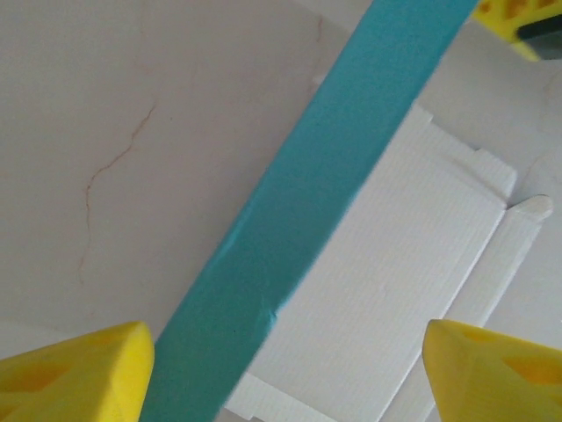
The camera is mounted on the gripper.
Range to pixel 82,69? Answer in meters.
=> 0.220m
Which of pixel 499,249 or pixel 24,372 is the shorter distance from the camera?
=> pixel 24,372
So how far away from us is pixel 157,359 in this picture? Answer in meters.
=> 0.099m
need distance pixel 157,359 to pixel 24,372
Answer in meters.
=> 0.035m
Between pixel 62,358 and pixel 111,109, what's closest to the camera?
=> pixel 62,358
